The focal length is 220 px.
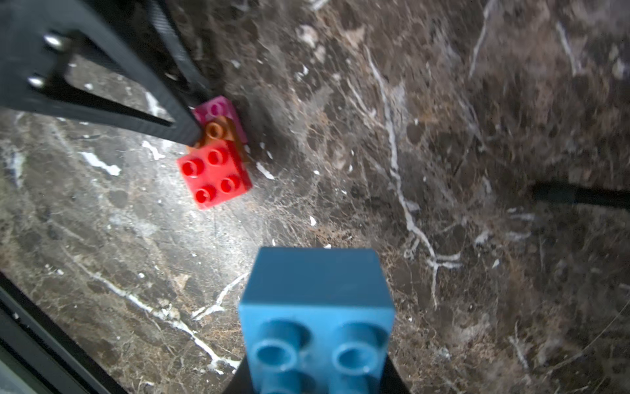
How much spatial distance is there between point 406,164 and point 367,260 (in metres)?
0.152

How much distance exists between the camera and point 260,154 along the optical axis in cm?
18.6

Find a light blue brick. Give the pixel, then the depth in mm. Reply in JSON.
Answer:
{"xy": [317, 300], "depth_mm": 52}

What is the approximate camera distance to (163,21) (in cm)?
13.3

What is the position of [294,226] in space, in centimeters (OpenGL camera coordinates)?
(-1.6, -2.1, -20.0)

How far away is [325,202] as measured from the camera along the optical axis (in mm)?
197

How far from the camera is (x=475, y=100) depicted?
0.601 feet

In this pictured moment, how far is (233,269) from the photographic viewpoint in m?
0.206

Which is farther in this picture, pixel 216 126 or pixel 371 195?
pixel 371 195

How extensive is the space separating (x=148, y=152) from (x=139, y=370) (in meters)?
0.207

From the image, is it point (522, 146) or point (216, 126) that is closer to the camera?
point (216, 126)

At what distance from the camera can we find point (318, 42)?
171 mm

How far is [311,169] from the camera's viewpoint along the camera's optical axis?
0.624ft

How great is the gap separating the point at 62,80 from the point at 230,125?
0.253ft

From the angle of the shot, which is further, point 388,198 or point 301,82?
point 388,198

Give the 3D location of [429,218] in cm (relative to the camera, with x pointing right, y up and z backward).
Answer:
(10.8, -1.4, -20.3)

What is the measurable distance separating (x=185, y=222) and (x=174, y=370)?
0.495 feet

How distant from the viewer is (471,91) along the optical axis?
18.2cm
